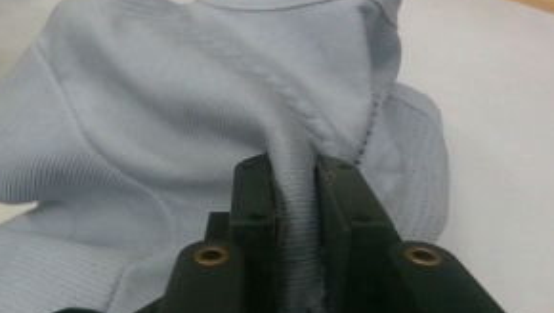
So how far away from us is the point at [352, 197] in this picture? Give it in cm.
Approximately 8.5 cm

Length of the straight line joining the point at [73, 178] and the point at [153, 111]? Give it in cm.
Approximately 3.7 cm

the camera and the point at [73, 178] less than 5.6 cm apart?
No

